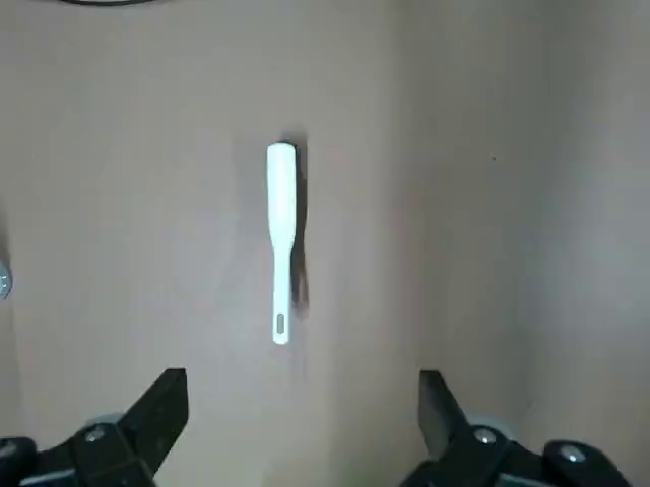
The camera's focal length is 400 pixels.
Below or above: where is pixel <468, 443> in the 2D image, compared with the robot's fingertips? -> Below
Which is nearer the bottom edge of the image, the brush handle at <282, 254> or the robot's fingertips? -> The robot's fingertips
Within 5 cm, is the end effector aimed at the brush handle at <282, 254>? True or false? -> False
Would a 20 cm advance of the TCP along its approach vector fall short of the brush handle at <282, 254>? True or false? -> True
